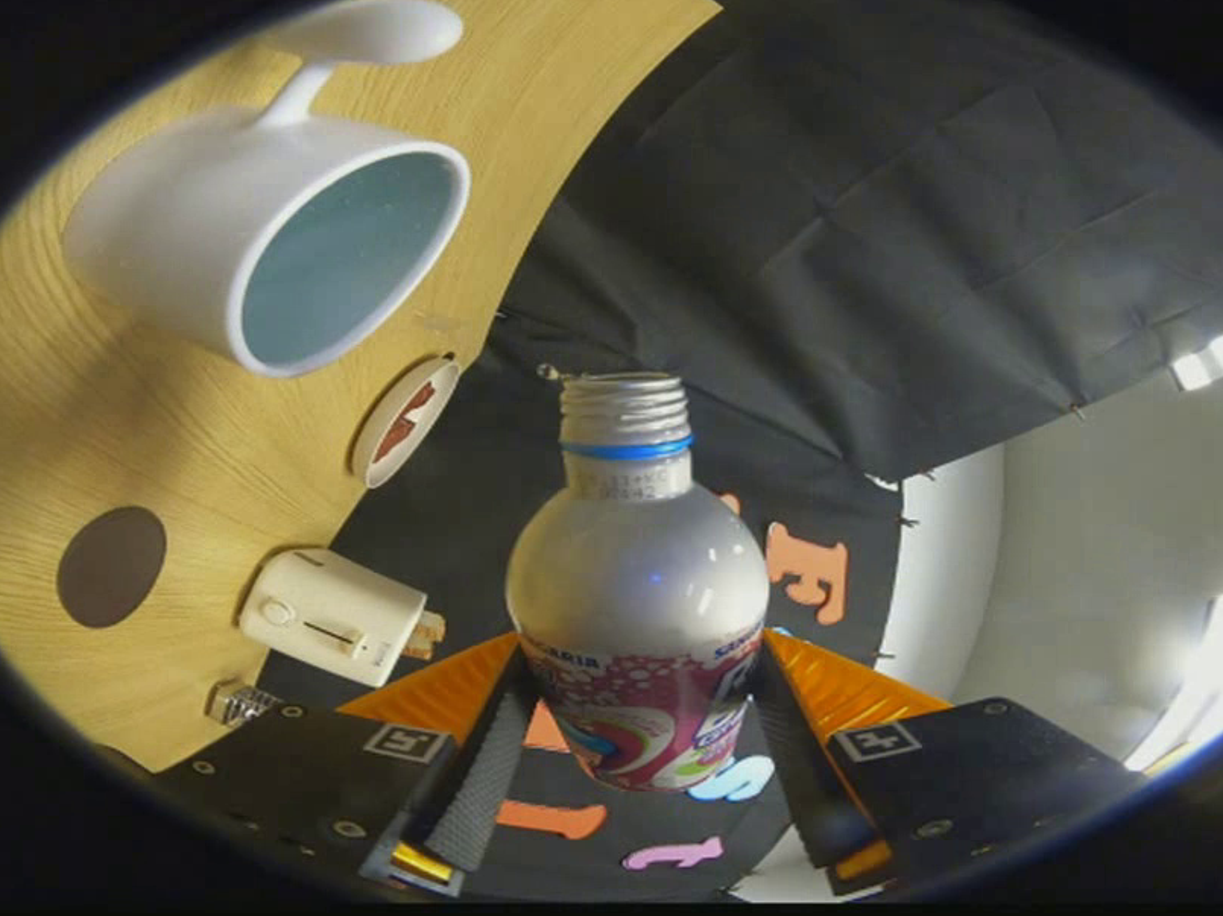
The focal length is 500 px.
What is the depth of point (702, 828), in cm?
76.3
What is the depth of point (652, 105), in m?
0.543
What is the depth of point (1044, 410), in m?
0.838
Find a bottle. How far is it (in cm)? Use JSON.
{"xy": [635, 588], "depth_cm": 9.8}
